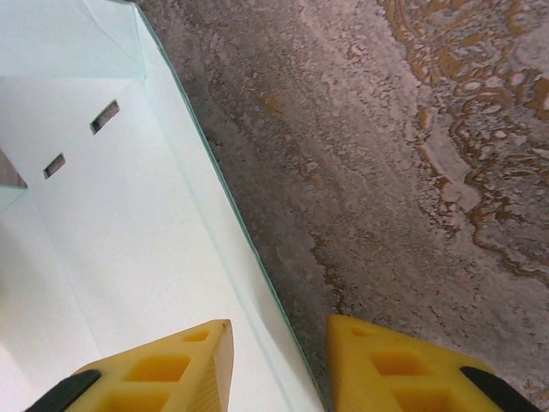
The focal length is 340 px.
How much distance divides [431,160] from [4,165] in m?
0.207

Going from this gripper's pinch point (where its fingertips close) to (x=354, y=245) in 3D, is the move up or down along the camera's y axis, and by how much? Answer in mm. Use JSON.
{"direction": "up", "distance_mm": 23}

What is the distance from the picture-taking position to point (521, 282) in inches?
3.36

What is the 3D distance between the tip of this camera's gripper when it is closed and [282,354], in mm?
34

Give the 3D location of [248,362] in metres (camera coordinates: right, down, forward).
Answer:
(-0.011, 0.060, 0.129)

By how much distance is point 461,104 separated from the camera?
8.4cm

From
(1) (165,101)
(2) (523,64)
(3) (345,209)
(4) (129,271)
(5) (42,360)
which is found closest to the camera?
(2) (523,64)

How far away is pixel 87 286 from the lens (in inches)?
6.50

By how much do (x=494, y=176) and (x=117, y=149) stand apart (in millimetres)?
135

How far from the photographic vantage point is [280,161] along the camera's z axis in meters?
0.109

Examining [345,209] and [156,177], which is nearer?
[345,209]

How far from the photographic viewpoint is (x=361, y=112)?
0.313ft

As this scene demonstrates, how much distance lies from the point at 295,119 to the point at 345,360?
6.9 cm

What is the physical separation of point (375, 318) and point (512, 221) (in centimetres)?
4.7

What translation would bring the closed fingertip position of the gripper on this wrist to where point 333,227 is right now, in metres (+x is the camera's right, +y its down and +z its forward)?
(0.017, -0.029, 0.012)

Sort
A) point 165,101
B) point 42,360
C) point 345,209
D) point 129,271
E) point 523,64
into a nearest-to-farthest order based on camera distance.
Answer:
point 523,64 < point 345,209 < point 165,101 < point 129,271 < point 42,360

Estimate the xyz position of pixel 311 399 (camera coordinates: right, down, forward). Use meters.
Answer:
(0.013, 0.069, 0.119)

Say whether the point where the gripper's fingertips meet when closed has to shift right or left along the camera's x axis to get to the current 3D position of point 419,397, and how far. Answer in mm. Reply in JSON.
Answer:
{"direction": "right", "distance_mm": 25}

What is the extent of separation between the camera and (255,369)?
128 millimetres

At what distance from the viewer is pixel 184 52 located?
0.117 m

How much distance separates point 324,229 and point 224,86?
5.8 cm

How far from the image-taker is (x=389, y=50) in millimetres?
89

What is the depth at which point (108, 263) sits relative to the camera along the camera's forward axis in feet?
0.508

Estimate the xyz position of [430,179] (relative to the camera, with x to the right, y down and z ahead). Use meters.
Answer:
(0.042, -0.007, 0.091)

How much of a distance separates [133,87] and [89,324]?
12.0cm

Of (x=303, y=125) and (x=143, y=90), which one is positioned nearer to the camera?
(x=303, y=125)

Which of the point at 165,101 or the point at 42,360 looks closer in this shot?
the point at 165,101
